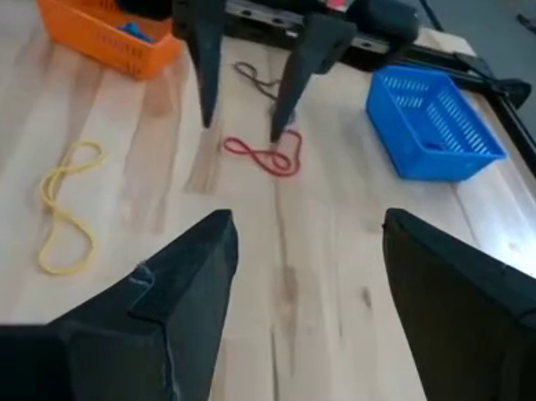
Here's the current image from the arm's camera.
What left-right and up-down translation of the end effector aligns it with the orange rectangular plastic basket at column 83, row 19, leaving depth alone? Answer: 207 millimetres to the left / 25 millimetres up.
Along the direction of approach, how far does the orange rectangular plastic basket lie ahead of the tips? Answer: Around 376 millimetres.
